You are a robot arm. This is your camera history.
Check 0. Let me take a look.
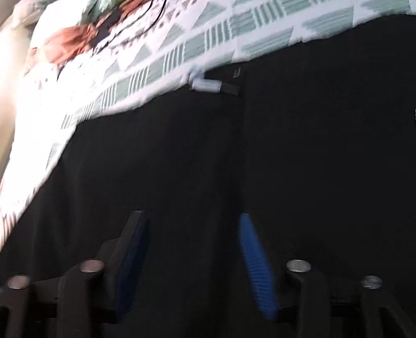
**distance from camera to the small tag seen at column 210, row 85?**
~9.6 inches

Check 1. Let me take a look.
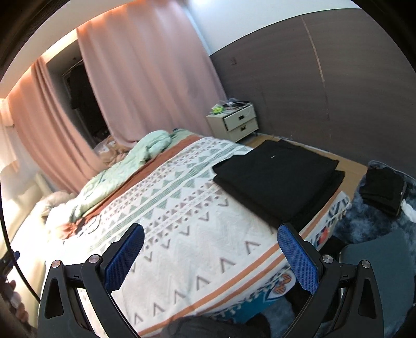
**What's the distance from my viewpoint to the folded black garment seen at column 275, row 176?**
~16.3 inches

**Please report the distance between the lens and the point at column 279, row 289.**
~16.0 inches

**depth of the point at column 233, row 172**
~19.5 inches

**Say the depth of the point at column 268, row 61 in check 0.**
~8.5 inches

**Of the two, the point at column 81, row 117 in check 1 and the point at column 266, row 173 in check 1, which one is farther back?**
The point at column 81, row 117 in check 1

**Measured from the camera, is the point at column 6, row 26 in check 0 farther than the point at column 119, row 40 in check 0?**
Yep

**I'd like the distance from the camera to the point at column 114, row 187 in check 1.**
~44.0 inches

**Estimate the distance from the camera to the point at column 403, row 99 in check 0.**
~5.2 inches

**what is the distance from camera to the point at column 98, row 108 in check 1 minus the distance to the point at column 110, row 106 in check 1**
~10.8 inches

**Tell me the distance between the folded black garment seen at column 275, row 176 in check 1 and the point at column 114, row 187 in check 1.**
~46.7 inches

